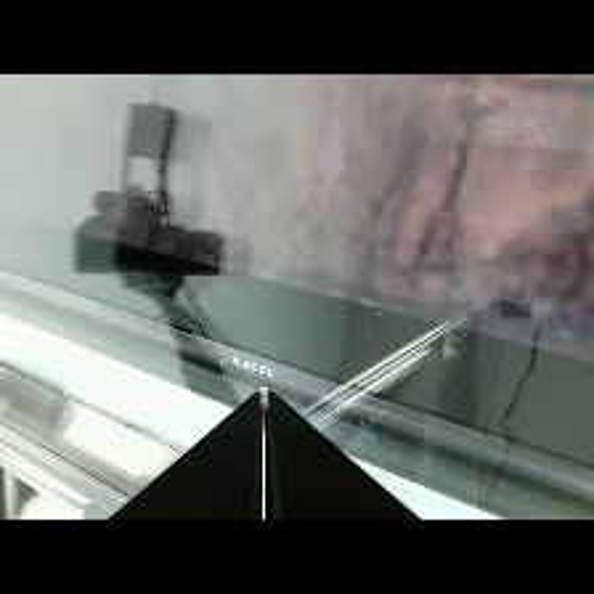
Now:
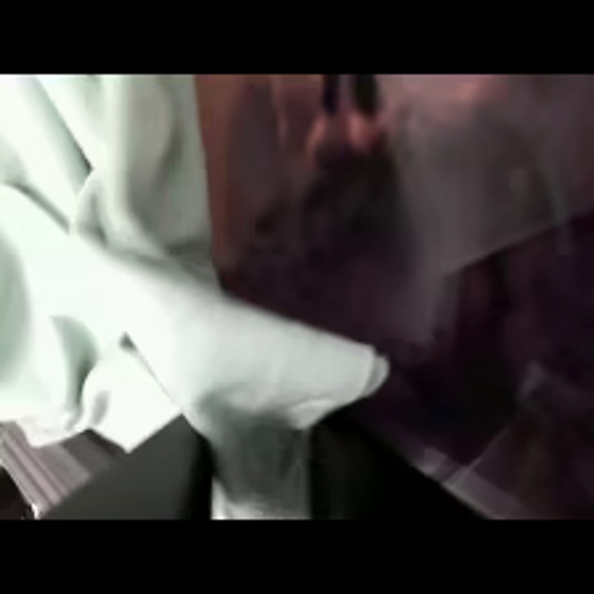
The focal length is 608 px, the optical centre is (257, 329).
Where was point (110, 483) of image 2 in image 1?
on the gripper
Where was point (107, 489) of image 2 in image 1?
on the gripper
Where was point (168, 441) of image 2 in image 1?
on the gripper
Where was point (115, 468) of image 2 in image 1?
on the gripper
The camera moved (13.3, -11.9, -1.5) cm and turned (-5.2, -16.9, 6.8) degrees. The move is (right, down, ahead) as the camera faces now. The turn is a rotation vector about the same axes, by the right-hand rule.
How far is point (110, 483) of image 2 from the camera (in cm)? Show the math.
In image 1: it moves with the camera, so can't triangulate
Estimated depth ~ 13.9 cm
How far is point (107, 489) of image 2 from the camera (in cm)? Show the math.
In image 1: it moves with the camera, so can't triangulate
Estimated depth ~ 13.7 cm
